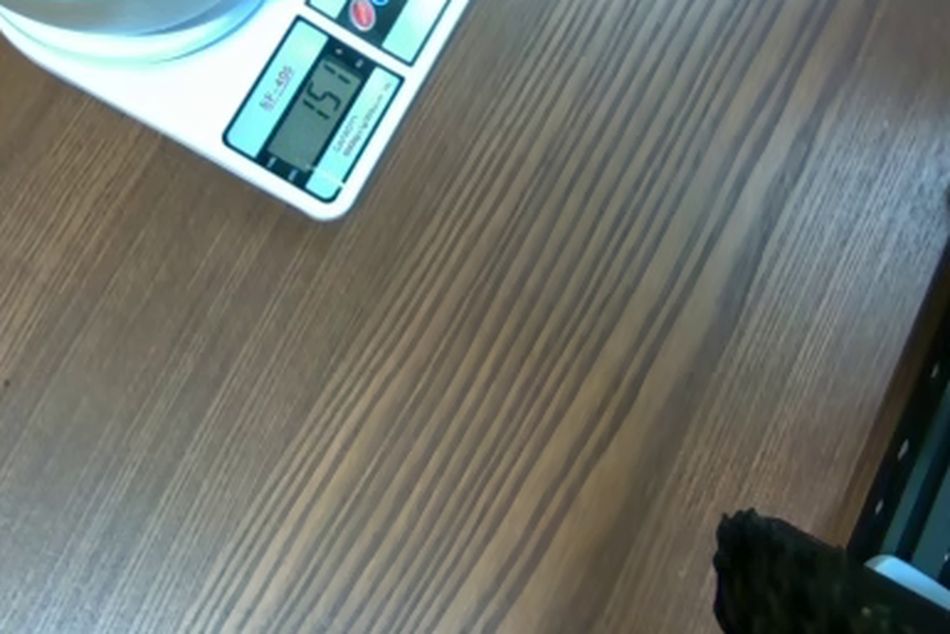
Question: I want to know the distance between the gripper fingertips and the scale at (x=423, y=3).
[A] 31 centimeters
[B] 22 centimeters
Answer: A

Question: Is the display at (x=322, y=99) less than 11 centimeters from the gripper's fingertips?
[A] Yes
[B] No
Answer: B

